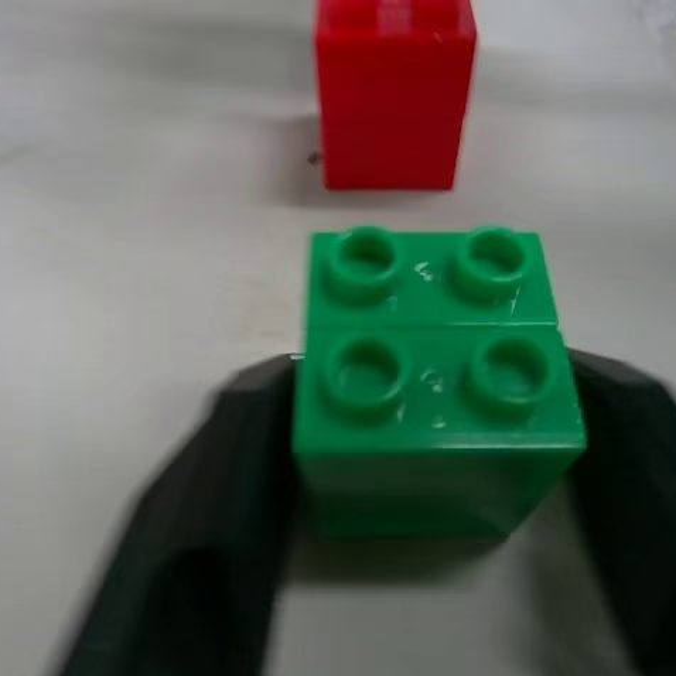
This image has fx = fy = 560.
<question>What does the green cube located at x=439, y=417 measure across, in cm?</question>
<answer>3.6 cm</answer>
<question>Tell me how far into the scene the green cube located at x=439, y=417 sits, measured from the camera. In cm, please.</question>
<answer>7.0 cm</answer>
